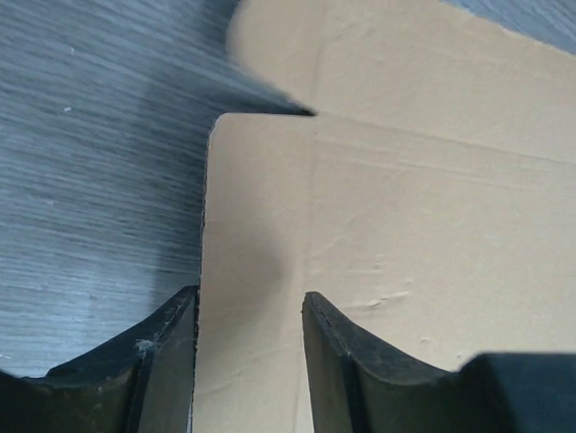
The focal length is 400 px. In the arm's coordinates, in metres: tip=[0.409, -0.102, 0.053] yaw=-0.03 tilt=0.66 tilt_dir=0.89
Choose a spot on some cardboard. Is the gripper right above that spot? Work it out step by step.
Cardboard: at (419, 204)
Going straight down, the gripper lands at: (224, 267)
Gap right in the image ≈ 0.107 m
Gap up in the image ≈ 0.016 m
Image right, in the arm's axes = (cos(yaw), sin(yaw)) = (cos(-0.03), sin(-0.03)) = (1.000, -0.030)
Image up, in the arm's axes = (-sin(yaw), cos(yaw)) = (0.030, 1.000)
Move = gap right × image right + gap up × image up = 0.107 × (1.000, -0.030) + 0.016 × (0.030, 1.000) = (0.107, 0.013) m
Target = tip + move = (0.409, -0.102) + (0.107, 0.013) = (0.516, -0.089) m
Distance to move = √(0.107² + 0.013²) = 0.108 m
Lined up (within 0.02 m)? 0.108 ≥ 0.02, so no
